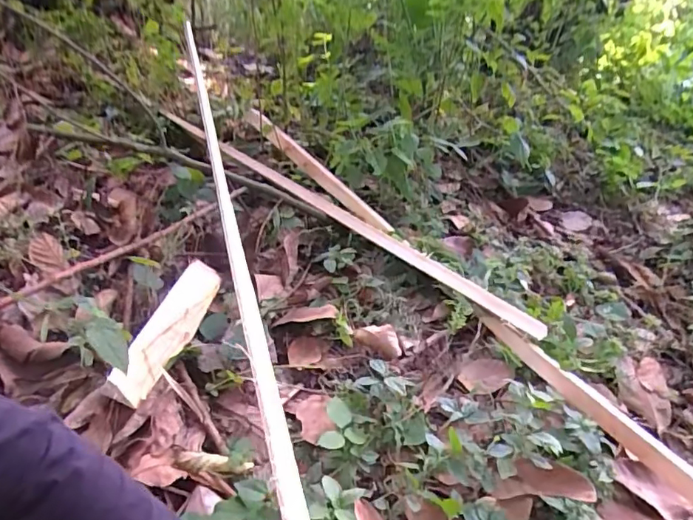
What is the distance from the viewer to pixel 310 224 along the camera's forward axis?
1052 millimetres

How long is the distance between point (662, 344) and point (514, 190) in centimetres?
56.1

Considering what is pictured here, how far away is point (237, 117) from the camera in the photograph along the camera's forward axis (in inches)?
57.30

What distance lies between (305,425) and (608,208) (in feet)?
3.437

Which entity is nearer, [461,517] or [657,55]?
[461,517]

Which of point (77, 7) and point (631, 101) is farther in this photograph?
point (631, 101)

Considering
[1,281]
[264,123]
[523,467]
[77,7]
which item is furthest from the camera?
[77,7]

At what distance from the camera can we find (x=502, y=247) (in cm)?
106.8

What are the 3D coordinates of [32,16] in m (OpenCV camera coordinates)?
(-0.947, -0.733, 1.554)

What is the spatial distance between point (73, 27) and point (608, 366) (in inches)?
65.78

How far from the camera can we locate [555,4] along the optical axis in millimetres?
2262

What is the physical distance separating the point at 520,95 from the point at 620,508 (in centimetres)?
126.1

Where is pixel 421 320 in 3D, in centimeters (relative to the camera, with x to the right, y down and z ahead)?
(12.8, 10.4, 88.4)

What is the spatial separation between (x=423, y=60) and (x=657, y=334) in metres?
0.745

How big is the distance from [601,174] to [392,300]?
31.84 inches

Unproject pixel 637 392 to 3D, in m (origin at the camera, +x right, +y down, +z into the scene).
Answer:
(0.476, 0.217, 0.844)

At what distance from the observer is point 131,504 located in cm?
36.2

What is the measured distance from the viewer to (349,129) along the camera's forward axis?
43.13 inches

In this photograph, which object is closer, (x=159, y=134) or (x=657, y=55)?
(x=159, y=134)

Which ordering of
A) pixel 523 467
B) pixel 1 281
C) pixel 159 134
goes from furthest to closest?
pixel 159 134, pixel 1 281, pixel 523 467

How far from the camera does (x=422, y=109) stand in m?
1.349

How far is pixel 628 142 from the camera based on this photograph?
155.6cm

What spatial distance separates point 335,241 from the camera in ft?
3.309
